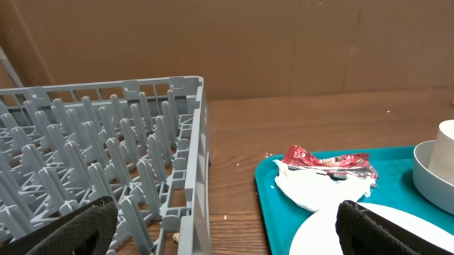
finger-to-grey bowl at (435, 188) gap (m)	0.31
L/R of the white cup w.r.t. gripper	right
